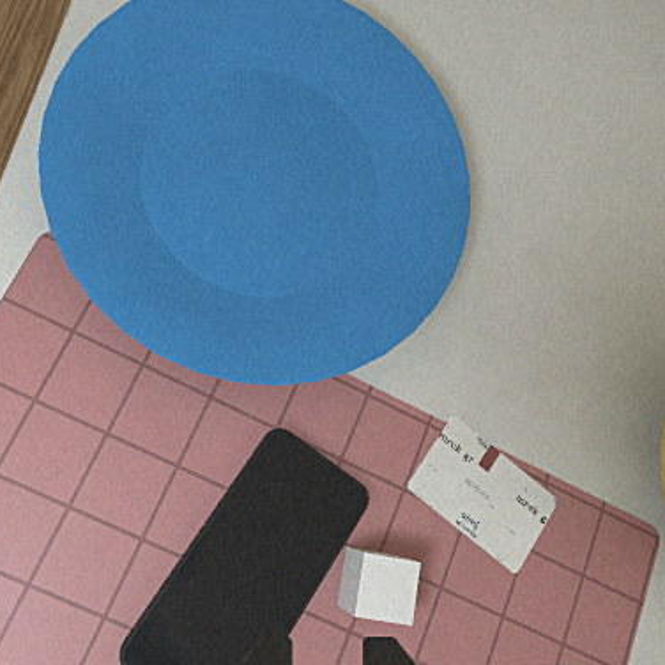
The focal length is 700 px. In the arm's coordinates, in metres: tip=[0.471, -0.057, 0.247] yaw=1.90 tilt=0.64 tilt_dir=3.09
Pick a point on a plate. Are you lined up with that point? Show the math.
Plate: at (253, 181)
Spot straight below the gripper: (190, 526)
Offset right in the picture ≈ 0.032 m
Offset up in the picture ≈ 0.202 m
Picture right, in the arm's axes = (cos(yaw), sin(yaw)) = (cos(1.90), sin(1.90)) = (-0.323, 0.946)
Picture up, in the arm's axes = (-sin(yaw), cos(yaw)) = (-0.946, -0.323)
Move = offset right × picture right + offset up × picture up = 0.032 × (-0.323, 0.946) + 0.202 × (-0.946, -0.323) = (-0.201, -0.035) m
Target = tip + move = (0.471, -0.057) + (-0.201, -0.035) = (0.270, -0.092) m
Distance to move = √((-0.201)² + (-0.035)²) = 0.204 m
Lined up (within 0.02 m)? 0.204 ≥ 0.02, so no
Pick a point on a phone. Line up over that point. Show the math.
Phone: at (252, 559)
Spot straight below the gripper: (190, 526)
Offset right in the picture ≈ 0.032 m
Offset up in the picture ≈ -0.017 m
Picture right, in the arm's axes = (cos(yaw), sin(yaw)) = (cos(1.90), sin(1.90)) = (-0.323, 0.946)
Picture up, in the arm's axes = (-sin(yaw), cos(yaw)) = (-0.946, -0.323)
Move = offset right × picture right + offset up × picture up = 0.032 × (-0.323, 0.946) + (-0.017) × (-0.946, -0.323) = (0.006, 0.036) m
Target = tip + move = (0.471, -0.057) + (0.006, 0.036) = (0.477, -0.021) m
Distance to move = √(0.006² + 0.036²) = 0.036 m
Lined up already (within 0.02 m)? 0.036 ≥ 0.02, so no
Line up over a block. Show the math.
Block: at (379, 586)
Spot straight below the gripper: (190, 526)
Offset right in the picture ≈ 0.097 m
Offset up in the picture ≈ -0.030 m
Picture right, in the arm's axes = (cos(yaw), sin(yaw)) = (cos(1.90), sin(1.90)) = (-0.323, 0.946)
Picture up, in the arm's axes = (-sin(yaw), cos(yaw)) = (-0.946, -0.323)
Move = offset right × picture right + offset up × picture up = 0.097 × (-0.323, 0.946) + (-0.030) × (-0.946, -0.323) = (-0.003, 0.101) m
Target = tip + move = (0.471, -0.057) + (-0.003, 0.101) = (0.468, 0.044) m
Distance to move = √((-0.003)² + 0.101²) = 0.101 m
Lined up already (within 0.02 m)? 0.101 ≥ 0.02, so no
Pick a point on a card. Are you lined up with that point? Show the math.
Card: at (483, 494)
Spot straight below the gripper: (190, 526)
Offset right in the picture ≈ 0.175 m
Offset up in the picture ≈ 0.015 m
Picture right, in the arm's axes = (cos(yaw), sin(yaw)) = (cos(1.90), sin(1.90)) = (-0.323, 0.946)
Picture up, in the arm's axes = (-sin(yaw), cos(yaw)) = (-0.946, -0.323)
Move = offset right × picture right + offset up × picture up = 0.175 × (-0.323, 0.946) + 0.015 × (-0.946, -0.323) = (-0.071, 0.161) m
Target = tip + move = (0.471, -0.057) + (-0.071, 0.161) = (0.400, 0.104) m
Distance to move = √((-0.071)² + 0.161²) = 0.176 m
Lined up (within 0.02 m)? 0.176 ≥ 0.02, so no
